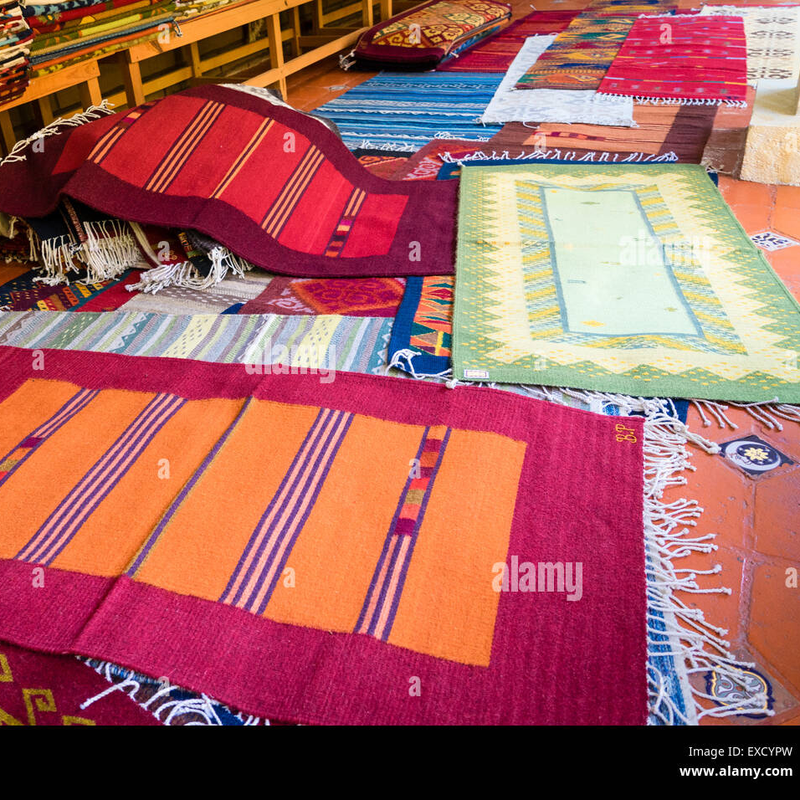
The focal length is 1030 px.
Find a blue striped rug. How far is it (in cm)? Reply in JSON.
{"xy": [413, 109], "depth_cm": 394.8}
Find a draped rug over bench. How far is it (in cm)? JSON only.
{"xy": [235, 187], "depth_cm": 271.6}
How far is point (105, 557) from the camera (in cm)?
183.0
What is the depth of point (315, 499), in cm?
189.3
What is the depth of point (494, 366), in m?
2.165
